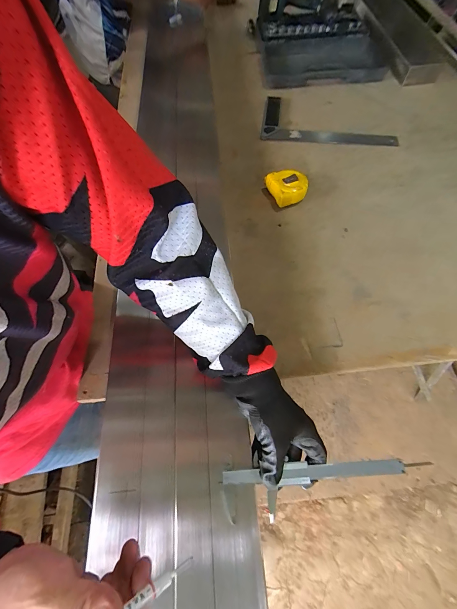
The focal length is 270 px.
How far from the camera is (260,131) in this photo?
28.59 inches

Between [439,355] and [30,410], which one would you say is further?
[439,355]

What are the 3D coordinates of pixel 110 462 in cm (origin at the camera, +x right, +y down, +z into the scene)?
(-24.5, 32.8, 56.3)

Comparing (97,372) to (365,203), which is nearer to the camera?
(97,372)

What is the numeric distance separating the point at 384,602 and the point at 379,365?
108.0 cm

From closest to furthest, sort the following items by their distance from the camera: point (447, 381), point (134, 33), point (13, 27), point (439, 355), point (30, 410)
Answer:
point (13, 27) < point (30, 410) < point (439, 355) < point (134, 33) < point (447, 381)

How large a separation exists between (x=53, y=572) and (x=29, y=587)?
0.015 meters

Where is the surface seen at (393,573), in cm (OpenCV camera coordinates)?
(58.2, 94.9, 95.4)

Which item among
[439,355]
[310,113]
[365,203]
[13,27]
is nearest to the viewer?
[13,27]

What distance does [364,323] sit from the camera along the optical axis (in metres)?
0.477

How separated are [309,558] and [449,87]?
1.610 meters

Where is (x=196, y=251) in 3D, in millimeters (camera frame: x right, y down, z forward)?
(-35, -57, 294)

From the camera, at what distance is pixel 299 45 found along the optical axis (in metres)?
0.874

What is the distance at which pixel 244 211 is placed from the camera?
607mm

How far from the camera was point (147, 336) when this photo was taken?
1.948 feet

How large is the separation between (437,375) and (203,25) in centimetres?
159.7

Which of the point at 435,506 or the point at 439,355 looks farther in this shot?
the point at 435,506

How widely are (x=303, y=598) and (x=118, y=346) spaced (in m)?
1.112

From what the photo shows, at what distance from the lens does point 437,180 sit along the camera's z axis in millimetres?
628

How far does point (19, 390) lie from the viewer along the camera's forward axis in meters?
0.341

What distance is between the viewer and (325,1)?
798mm

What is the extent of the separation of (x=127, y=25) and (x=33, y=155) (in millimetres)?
1199

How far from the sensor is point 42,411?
399 millimetres
